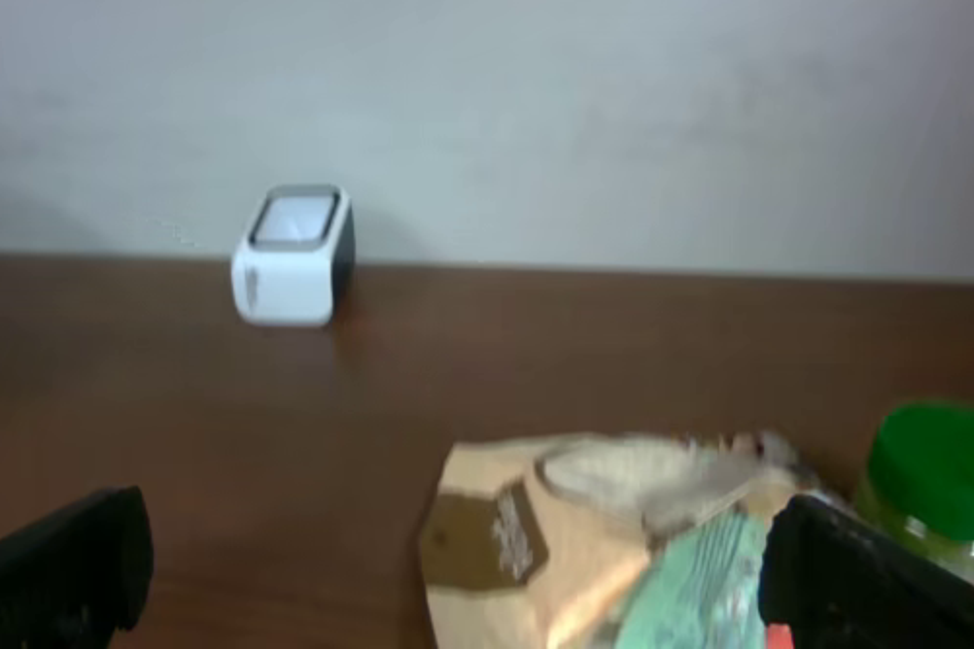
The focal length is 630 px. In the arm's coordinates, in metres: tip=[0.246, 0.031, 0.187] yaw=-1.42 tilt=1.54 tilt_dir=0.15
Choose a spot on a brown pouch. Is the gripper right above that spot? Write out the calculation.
Brown pouch: at (551, 545)
Where the gripper would land: below the image
Offset right in the image ≈ 0.038 m
Offset up in the image ≈ 0.141 m
Image right, in the arm's axes = (cos(yaw), sin(yaw)) = (cos(-1.42), sin(-1.42)) = (0.150, -0.989)
Image up, in the arm's axes = (-sin(yaw), cos(yaw)) = (0.989, 0.150)
Move = offset right · image right + offset up · image up = 0.038 · (0.150, -0.989) + 0.141 · (0.989, 0.150) = (0.145, -0.016) m
New position = tip + move = (0.246, 0.031) + (0.145, -0.016) = (0.391, 0.015) m
Distance to move = √(0.145² + (-0.016)²) = 0.146 m
Lined up (within 0.02 m)? 0.146 ≥ 0.02, so no
